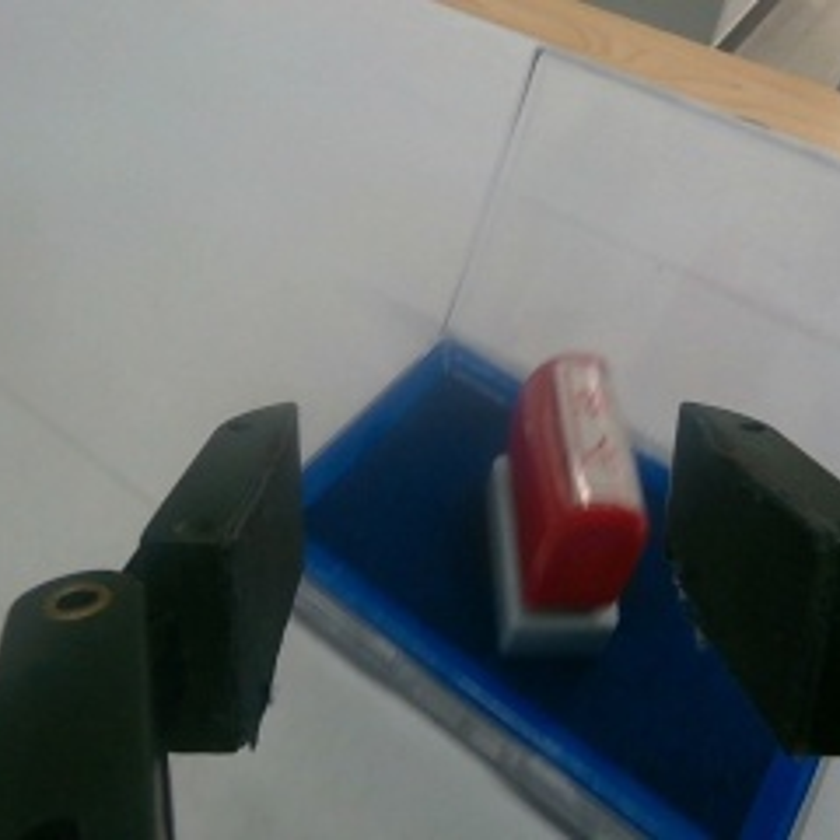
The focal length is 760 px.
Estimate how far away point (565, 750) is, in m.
0.158
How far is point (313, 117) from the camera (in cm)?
32.9
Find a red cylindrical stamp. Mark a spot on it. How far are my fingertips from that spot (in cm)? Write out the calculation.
Where the fingertips would meet: at (478, 463), depth ≈ 11.2 cm
Red cylindrical stamp: at (572, 463), depth ≈ 14.3 cm
Ahead = object depth - fingertip depth = 14.3 - 11.2 = 3.1 cm
Right of the fingertips ≈ 2.0 cm
Down from the fingertips ≈ 0.2 cm
Straight-line distance = √(ahead² + right² + down²) = √(3.1² + 2.0² + 0.2²) = 3.7 cm
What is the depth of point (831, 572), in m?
0.070
